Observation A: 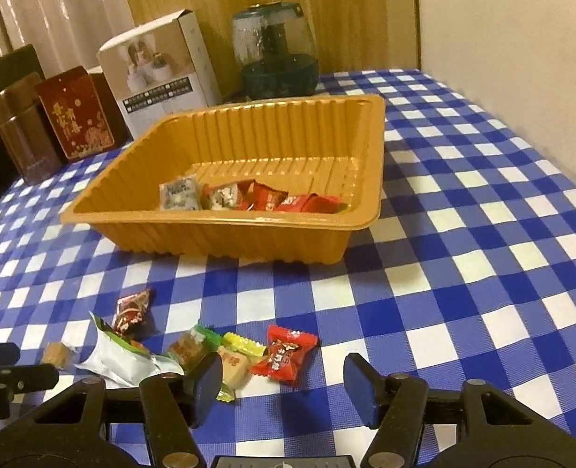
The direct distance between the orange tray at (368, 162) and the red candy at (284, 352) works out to 14 centimetres.
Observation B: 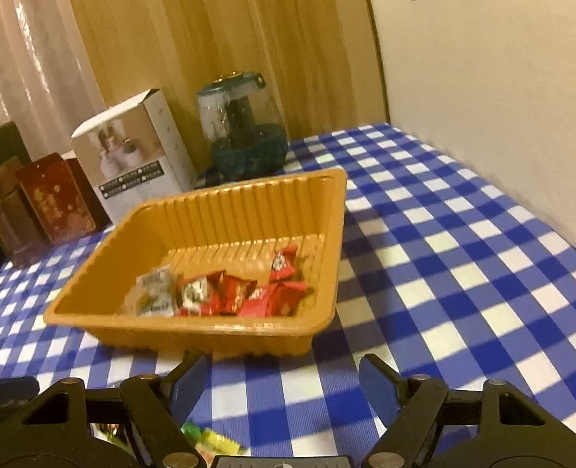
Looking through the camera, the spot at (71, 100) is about 124 centimetres away.
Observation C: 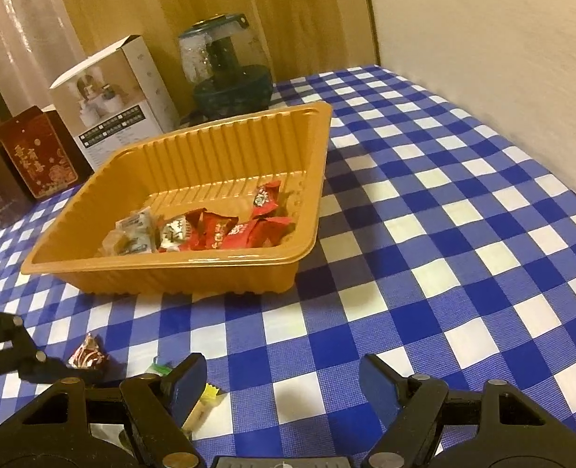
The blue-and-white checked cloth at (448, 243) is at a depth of 25 centimetres.
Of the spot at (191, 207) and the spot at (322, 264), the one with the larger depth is the spot at (191, 207).
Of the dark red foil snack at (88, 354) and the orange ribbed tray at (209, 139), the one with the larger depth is the orange ribbed tray.
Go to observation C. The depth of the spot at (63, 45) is 110 centimetres.
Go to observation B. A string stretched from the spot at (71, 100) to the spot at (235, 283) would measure 144 centimetres.
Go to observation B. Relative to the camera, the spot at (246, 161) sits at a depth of 53 centimetres.
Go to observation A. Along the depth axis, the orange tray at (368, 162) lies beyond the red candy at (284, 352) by 5 centimetres.
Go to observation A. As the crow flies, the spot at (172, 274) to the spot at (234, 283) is 6 centimetres.
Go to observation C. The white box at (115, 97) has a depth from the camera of 43 centimetres.
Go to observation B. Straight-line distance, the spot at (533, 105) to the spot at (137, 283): 47 centimetres.
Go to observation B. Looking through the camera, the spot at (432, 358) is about 23 centimetres away.
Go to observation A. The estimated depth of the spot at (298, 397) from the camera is 19 centimetres.
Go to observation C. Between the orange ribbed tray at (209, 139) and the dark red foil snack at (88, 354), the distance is 25 centimetres.
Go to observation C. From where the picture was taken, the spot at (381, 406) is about 10 centimetres away.
